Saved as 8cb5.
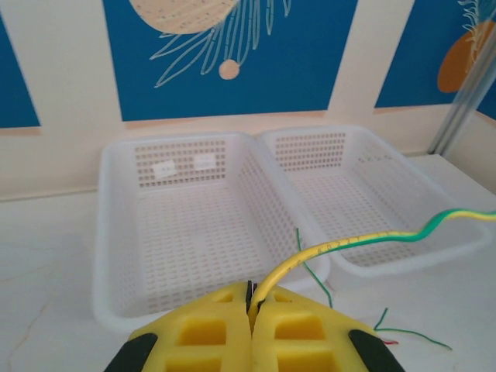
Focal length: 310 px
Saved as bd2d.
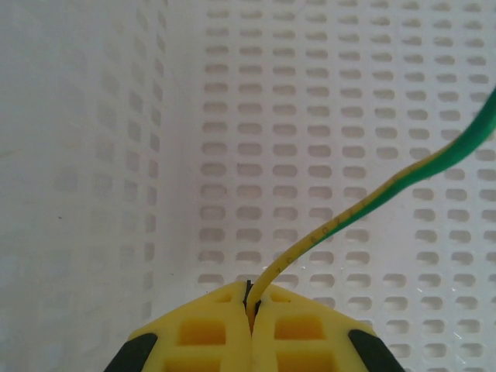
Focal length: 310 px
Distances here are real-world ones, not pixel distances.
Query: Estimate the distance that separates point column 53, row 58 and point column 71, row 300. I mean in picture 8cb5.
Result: 343 mm
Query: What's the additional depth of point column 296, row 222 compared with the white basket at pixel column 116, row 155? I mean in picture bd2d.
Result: 45 mm
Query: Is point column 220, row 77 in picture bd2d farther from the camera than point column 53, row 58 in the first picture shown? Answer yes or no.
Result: No
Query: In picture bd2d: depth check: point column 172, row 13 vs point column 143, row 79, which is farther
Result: Point column 172, row 13
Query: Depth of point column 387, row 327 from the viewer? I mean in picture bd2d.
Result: 128 mm
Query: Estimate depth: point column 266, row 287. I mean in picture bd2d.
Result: 85 mm
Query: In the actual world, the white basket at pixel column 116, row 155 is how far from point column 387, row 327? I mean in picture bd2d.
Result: 125 mm
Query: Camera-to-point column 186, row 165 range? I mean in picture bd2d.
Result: 129 mm
